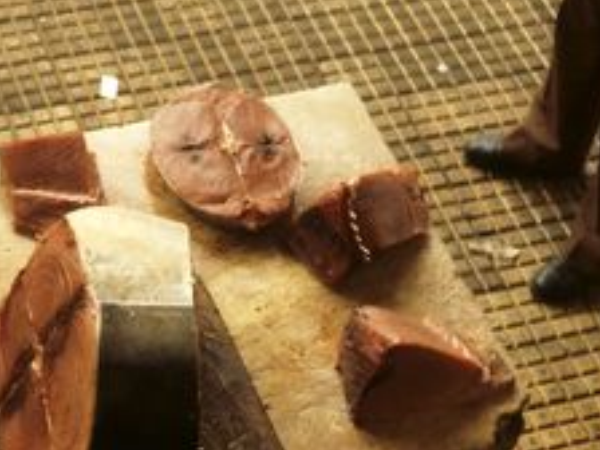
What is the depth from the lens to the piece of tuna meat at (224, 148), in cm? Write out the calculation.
Opposite edges: (147, 157), (301, 158)
Physical size across the line of sight ≈ 28.1 cm
Size in pixels = sqrt((301 - 147)^2 + (158 - 157)^2) = 154 px
Focal length ≈ 1350 px
Depth = focal length * physical size / size in pixels = 1350 * 28.1 / 154 = 246.3 cm
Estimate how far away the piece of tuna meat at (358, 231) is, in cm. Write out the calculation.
Opposite edges: (296, 255), (422, 185)
Physical size across the line of sight ≈ 25.2 cm
Size in pixels = sqrt((422 - 296)^2 + (255 - 185)^2) = 144 px
Depth = focal length * physical size / size in pixels = 1350 * 25.2 / 144 = 236.2 cm
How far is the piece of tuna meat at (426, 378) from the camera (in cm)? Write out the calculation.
Opposite edges: (338, 376), (514, 377)
Physical size across the line of sight ≈ 28.3 cm
Size in pixels = sqrt((514 - 338)^2 + (377 - 376)^2) = 176 px
Depth = focal length * physical size / size in pixels = 1350 * 28.3 / 176 = 217.1 cm
